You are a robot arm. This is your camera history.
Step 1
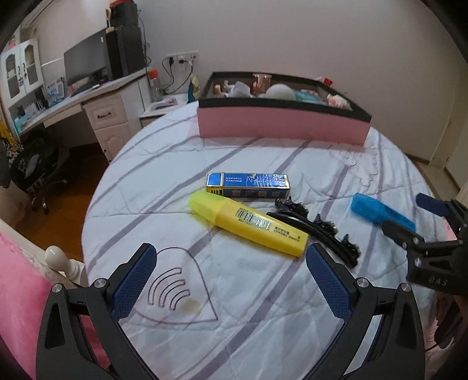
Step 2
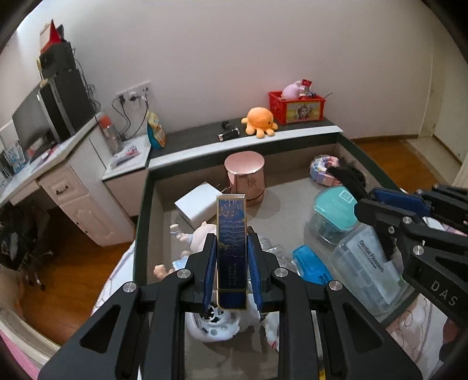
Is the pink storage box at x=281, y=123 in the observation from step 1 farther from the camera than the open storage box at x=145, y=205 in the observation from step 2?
Yes
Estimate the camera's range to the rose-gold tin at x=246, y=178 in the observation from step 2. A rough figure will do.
19 centimetres
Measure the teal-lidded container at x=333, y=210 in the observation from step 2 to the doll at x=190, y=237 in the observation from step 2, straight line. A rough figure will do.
14 centimetres
